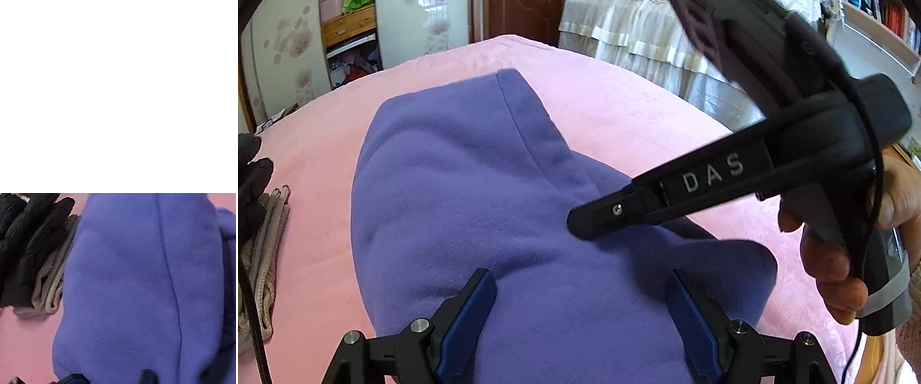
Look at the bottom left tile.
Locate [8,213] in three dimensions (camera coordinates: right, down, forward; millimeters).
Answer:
(-284, -190, 471)

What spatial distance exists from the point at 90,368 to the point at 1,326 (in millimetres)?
911

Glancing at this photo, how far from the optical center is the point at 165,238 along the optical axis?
124 millimetres

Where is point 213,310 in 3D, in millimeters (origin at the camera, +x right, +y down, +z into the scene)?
(49, 11, 105)

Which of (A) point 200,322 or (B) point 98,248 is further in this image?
(B) point 98,248

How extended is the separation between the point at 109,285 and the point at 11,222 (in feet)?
1.440

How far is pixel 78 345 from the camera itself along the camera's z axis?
0.158 m

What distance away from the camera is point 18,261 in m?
0.450

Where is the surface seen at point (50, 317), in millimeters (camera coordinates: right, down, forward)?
(-167, 65, 507)

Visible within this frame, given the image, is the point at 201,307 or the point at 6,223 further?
the point at 6,223

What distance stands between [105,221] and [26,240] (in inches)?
13.58

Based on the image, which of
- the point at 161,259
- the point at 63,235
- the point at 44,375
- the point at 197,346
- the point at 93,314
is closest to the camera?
the point at 197,346

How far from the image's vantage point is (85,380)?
5.63 inches

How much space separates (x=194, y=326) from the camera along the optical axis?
10.7cm

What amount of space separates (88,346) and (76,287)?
0.052 metres

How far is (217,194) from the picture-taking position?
30.4 cm

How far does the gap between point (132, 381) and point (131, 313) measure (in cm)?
4.3

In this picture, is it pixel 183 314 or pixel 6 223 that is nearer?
pixel 183 314

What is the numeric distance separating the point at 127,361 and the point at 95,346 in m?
0.029

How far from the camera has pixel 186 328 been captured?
0.110m

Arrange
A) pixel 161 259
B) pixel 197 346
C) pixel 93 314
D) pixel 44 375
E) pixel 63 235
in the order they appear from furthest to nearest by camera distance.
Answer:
pixel 63 235, pixel 44 375, pixel 93 314, pixel 161 259, pixel 197 346

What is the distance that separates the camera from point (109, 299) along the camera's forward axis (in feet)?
0.507

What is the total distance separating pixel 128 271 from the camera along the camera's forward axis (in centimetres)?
14.8
